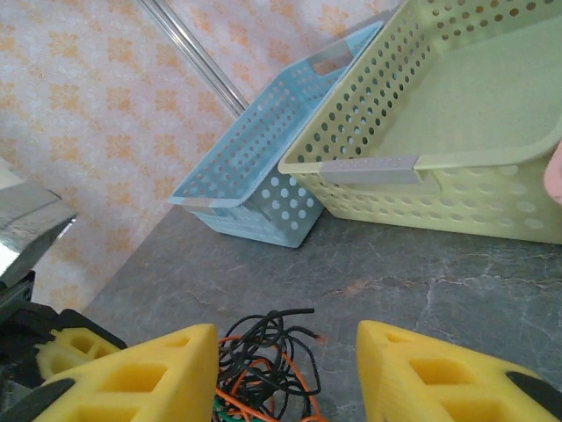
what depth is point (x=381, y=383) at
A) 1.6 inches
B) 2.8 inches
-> B) 2.8 inches
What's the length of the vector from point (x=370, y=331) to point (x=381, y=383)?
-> 0.5 inches
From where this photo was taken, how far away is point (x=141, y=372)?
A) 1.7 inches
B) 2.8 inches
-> B) 2.8 inches
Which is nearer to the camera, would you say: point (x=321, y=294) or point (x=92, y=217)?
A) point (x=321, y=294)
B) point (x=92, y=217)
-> A) point (x=321, y=294)
